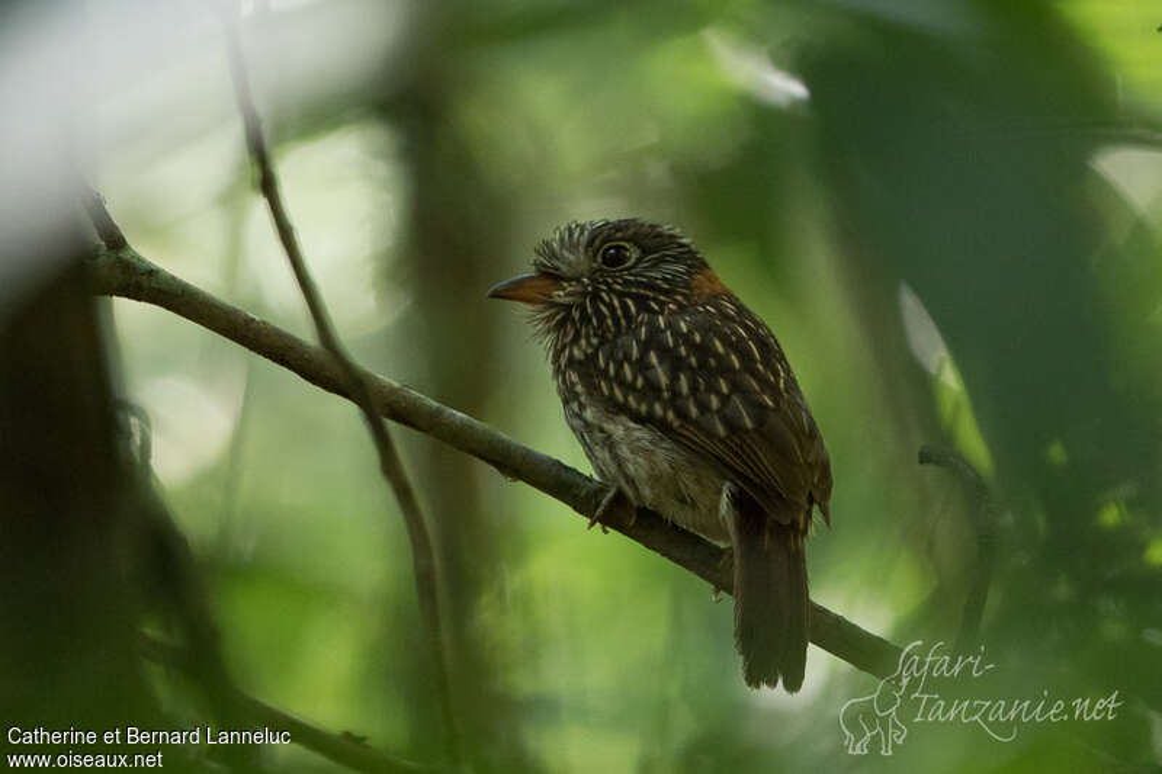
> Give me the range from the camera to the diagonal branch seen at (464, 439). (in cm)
The diagonal branch seen at (464, 439) sits about 49 cm away.
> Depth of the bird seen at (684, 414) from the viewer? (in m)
Roughly 0.57 m from the viewpoint.
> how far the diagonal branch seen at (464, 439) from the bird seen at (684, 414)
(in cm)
Around 11 cm.
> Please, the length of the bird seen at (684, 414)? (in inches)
7 in, roughly.
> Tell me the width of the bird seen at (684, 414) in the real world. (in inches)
Approximately 3 in.
